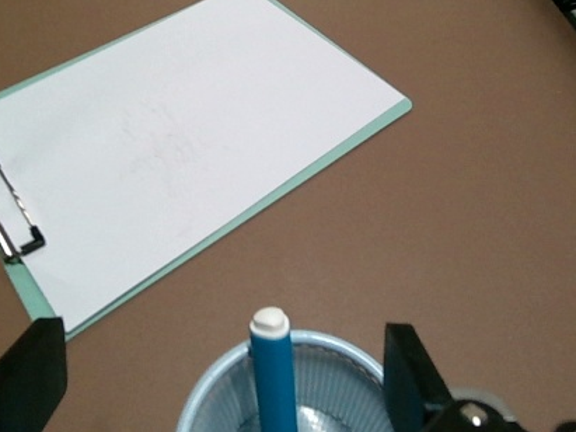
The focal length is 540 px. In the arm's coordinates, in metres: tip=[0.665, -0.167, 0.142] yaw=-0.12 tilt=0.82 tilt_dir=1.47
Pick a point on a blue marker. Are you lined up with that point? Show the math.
Blue marker: pixel (272, 394)
Spot straight below the gripper: (242, 406)
Error right in the image ≈ 0.012 m
Error up in the image ≈ -0.004 m
Image right, in the arm's axes = (cos(yaw), sin(yaw)) = (cos(-0.12), sin(-0.12)) = (0.993, -0.120)
Image up, in the arm's axes = (-sin(yaw), cos(yaw)) = (0.120, 0.993)
Move = error right · image right + error up · image up = 0.012 · (0.993, -0.120) + (-0.004) · (0.120, 0.993) = (0.011, -0.005) m
Target = tip + move = (0.665, -0.167) + (0.011, -0.005) = (0.676, -0.172) m
Length of the move = √(0.011² + (-0.005)²) = 0.012 m
Lined up (within 0.02 m)? 0.012 < 0.02, so yes
